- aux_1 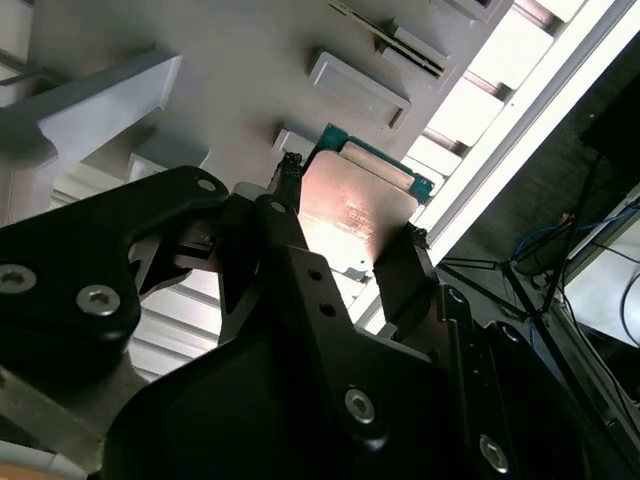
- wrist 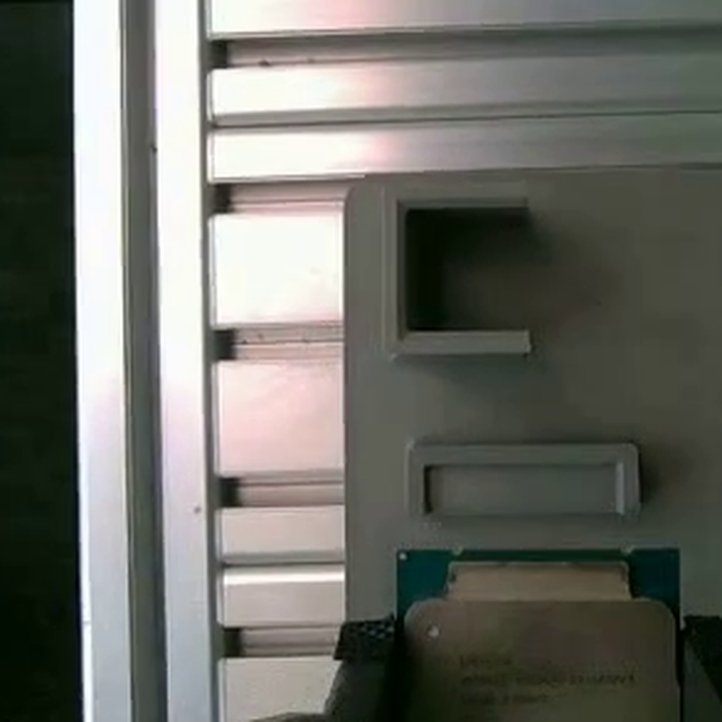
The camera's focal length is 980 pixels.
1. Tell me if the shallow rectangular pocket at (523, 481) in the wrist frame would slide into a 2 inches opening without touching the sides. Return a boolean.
True
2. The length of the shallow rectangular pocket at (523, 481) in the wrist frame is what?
2.3 inches
